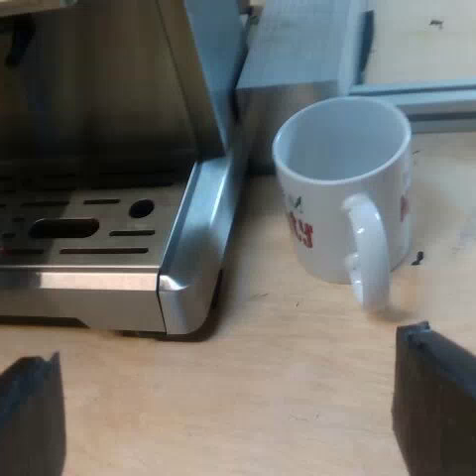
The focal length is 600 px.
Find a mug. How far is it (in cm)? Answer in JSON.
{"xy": [347, 187], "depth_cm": 34.0}
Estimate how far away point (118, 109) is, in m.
0.443
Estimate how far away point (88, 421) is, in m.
0.386
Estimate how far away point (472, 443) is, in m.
0.085
